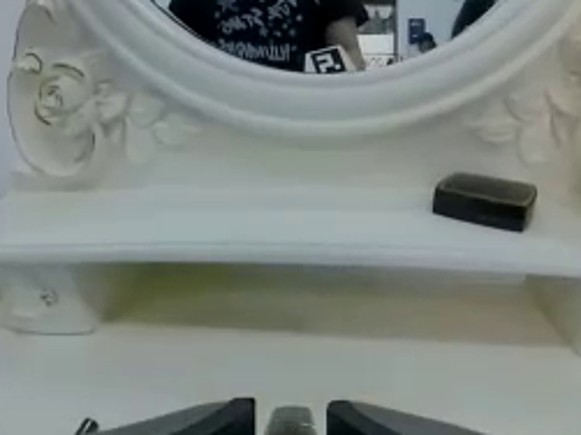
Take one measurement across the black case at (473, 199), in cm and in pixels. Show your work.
True size ~ 6.6 cm
Edges: (433, 192), (534, 210)
Size in pixels = sqrt((534 - 433)**2 + (210 - 192)**2) = 103 px
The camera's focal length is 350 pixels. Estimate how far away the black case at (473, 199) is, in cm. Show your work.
Distance from the camera = focal length * true size / size in pixels = 350 * 6.6 / 103 = 22.4 cm
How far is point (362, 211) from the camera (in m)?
0.245
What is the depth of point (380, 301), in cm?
29.3
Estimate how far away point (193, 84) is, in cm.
26.3
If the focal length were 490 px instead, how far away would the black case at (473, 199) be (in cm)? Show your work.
Distance from the camera = focal length * true size / size in pixels = 490 * 6.6 / 103 = 31.4 cm
